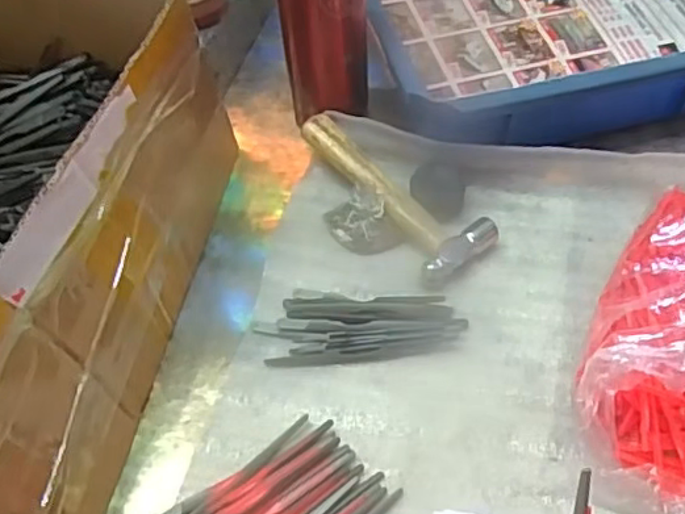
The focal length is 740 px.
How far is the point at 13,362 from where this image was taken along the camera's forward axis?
33.6 cm

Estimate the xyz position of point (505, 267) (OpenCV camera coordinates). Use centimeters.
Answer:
(11.2, 0.7, 49.0)

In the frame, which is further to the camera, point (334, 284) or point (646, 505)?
point (334, 284)

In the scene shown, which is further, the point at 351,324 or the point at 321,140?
the point at 321,140

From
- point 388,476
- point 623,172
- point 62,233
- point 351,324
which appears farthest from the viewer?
point 623,172

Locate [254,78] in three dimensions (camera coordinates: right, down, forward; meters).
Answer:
(-0.070, -0.148, 0.616)

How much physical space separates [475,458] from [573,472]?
5.6 centimetres

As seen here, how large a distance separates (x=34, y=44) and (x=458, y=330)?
1.118 feet

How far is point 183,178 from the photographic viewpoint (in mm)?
463

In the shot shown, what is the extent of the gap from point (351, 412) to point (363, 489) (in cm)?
4.7

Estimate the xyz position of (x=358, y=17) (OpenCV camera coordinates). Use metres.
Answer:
(0.013, -0.164, 0.504)

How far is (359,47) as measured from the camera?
52.5 cm

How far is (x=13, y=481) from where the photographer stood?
1.088 feet

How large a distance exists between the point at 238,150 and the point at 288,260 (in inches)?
4.28

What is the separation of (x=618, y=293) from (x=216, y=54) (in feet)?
1.13

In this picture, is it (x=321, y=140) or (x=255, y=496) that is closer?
(x=255, y=496)

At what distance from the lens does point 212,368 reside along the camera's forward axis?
0.46m

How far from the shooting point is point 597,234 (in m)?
0.51

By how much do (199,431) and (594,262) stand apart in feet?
0.92

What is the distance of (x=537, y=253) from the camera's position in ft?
1.63

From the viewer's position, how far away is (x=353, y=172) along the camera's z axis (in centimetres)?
51.7

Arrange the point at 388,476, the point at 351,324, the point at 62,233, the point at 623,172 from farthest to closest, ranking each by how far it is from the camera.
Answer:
the point at 623,172 > the point at 351,324 > the point at 388,476 > the point at 62,233

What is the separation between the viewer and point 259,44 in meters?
0.63
